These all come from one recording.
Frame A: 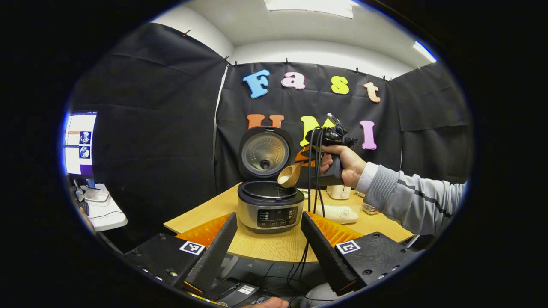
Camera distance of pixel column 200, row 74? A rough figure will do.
Around 0.80 metres
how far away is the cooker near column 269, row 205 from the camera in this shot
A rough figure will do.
Around 0.35 metres
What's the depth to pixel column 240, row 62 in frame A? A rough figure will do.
Around 1.11 metres
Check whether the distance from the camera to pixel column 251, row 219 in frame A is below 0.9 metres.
Yes
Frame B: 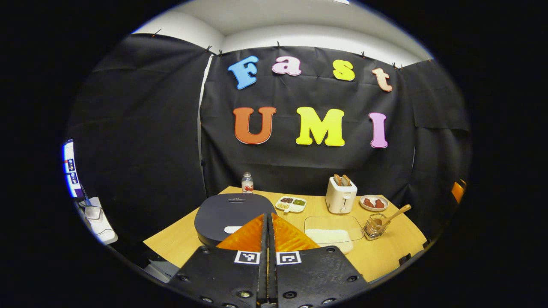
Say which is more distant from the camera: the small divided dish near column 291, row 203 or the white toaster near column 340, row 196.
The small divided dish
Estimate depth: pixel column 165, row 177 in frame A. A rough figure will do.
Around 0.70 metres
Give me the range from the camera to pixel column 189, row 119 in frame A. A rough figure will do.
Around 0.85 metres
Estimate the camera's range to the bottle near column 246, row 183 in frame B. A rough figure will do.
Around 0.68 metres
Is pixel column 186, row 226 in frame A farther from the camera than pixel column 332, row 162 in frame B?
No
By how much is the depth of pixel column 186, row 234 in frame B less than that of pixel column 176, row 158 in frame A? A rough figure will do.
0.43 metres
